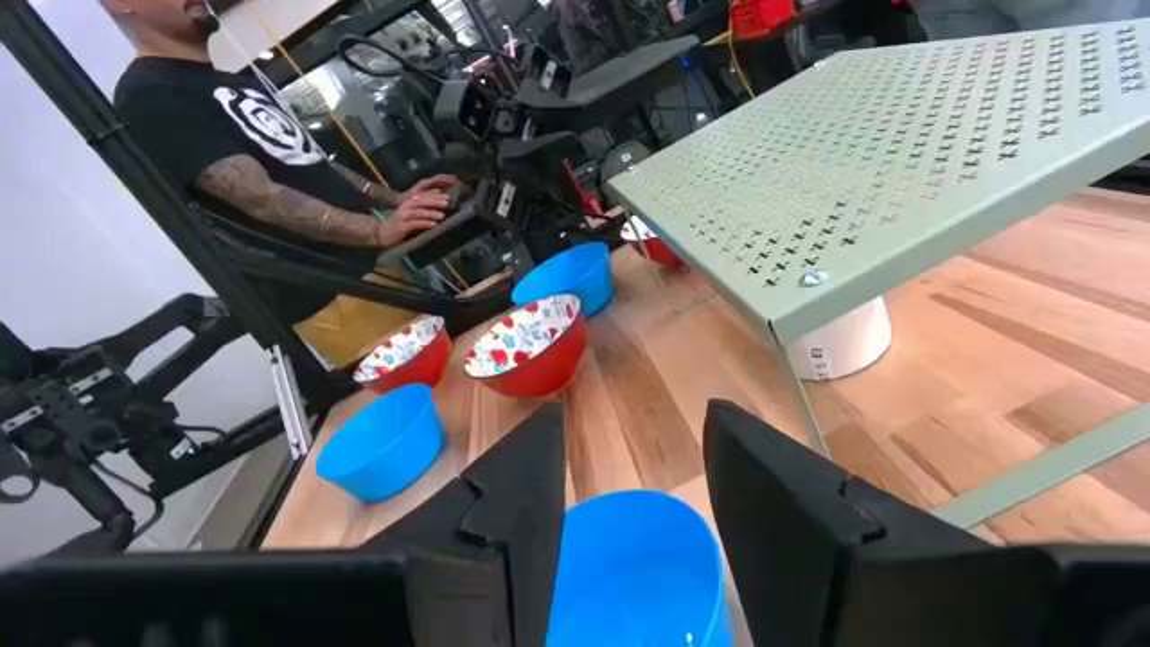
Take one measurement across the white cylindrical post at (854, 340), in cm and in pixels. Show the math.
True span ≈ 6.5 cm
Edges: (794, 372), (890, 322)
Apparent span = √((890 − 794)² + (372 − 322)²) = 108 px
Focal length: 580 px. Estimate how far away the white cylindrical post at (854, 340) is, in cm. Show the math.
Depth = focal length × true span ÷ apparent span = 580 × 6.5 ÷ 108 = 34.9 cm
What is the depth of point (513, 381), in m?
0.481
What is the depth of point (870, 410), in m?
0.326
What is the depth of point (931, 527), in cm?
6.1
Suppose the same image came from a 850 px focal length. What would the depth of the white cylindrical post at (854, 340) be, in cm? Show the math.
Depth = focal length × true span ÷ apparent span = 850 × 6.5 ÷ 108 = 51.2 cm
